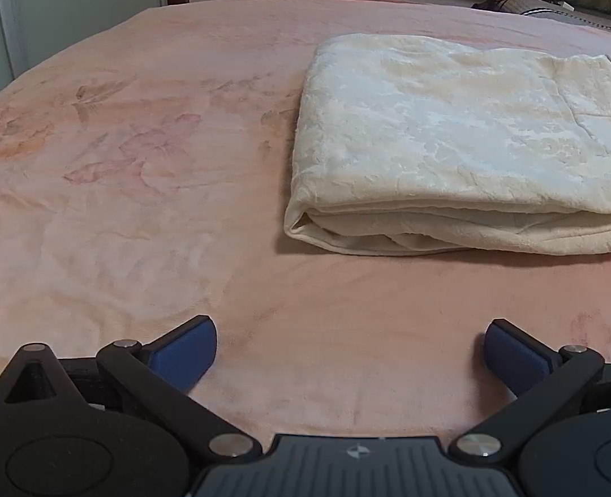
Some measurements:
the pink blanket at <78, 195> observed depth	22.6 cm
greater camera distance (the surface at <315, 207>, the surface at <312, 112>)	the surface at <312, 112>
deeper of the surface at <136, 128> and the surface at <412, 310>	the surface at <136, 128>
